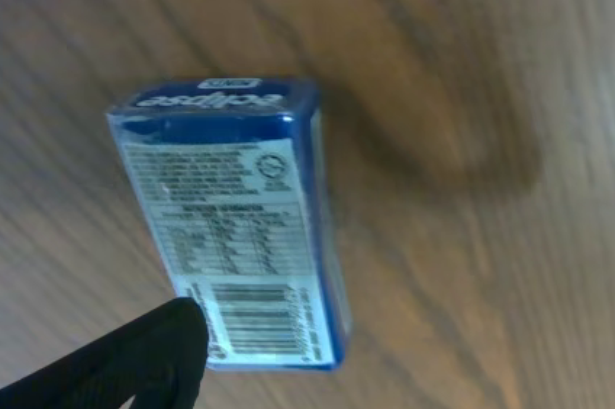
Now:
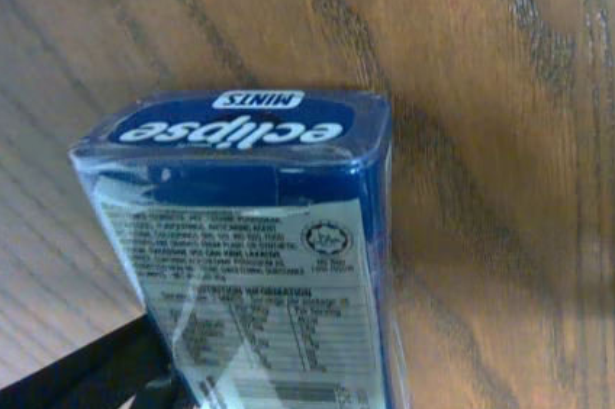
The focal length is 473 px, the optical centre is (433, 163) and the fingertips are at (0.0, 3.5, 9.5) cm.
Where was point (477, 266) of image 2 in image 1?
[401, 203]
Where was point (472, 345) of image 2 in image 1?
[409, 274]
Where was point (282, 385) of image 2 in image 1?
[246, 287]
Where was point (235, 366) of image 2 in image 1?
[213, 272]
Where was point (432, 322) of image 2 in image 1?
[375, 256]
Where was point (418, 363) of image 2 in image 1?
[368, 292]
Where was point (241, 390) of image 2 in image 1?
[217, 294]
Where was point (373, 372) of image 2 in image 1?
[310, 273]
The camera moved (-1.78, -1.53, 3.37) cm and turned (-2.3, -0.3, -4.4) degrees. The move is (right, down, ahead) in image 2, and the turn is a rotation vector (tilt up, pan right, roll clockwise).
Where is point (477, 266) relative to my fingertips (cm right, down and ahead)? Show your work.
Match in image 1: (401, 203)
Lens distortion: small
With the camera's turn undone = (401, 203) rotated by (2.3, 0.3, 4.4) degrees = (401, 181)
Parallax in y = 181 - 266 = -85 px
Pixels from centre = 181 - 163 = 18 px
Depth = (focal length × move down - pixels from centre × move ahead) / parallax = (473 × (-1.53) - 18 × 3.37) / (-85) = (-723.69 - 60.66) / (-85) = -784.35 / (-85) = 9.2 cm
Right of the camera = (x - centre x) × depth / focal length = (477 - 433) × 9.2 / 473 = 0.9 cm
Down from the camera = (y - centre y) × depth / focal length = (266 - 163) × 9.2 / 473 = 2.0 cm
From the fingertips = (right, down, depth) - fingertips = (0.9, 2.0, 9.2) - (0.0, 3.5, 9.5) = (0.9, -1.5, -0.3) cm
Would the fingertips close on that exact spot? maybe
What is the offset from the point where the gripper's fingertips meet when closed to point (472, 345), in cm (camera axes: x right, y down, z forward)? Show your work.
Match in image 1: (409, 274)
Lens distortion: small
With the camera's turn undone = (409, 274) rotated by (2.3, 0.3, 4.4) degrees = (404, 252)
Parallax in y = 252 - 345 = -93 px
Pixels from centre = 252 - 163 = 89 px
Depth = (focal length × move down - pixels from centre × move ahead) / parallax = (473 × (-1.53) - 89 × 3.37) / (-93) = (-723.69 - 299.93) / (-93) = -1023.62 / (-93) = 11.0 cm
Right of the camera = (x - centre x) × depth / focal length = (472 - 433) × 11.0 / 473 = 0.9 cm
Down from the camera = (y - centre y) × depth / focal length = (345 - 163) × 11.0 / 473 = 4.2 cm
From the fingertips = (right, down, depth) - fingertips = (0.9, 4.2, 11.0) - (0.0, 3.5, 9.5) = (0.9, 0.7, 1.5) cm
Would the fingertips close on that exact spot? maybe
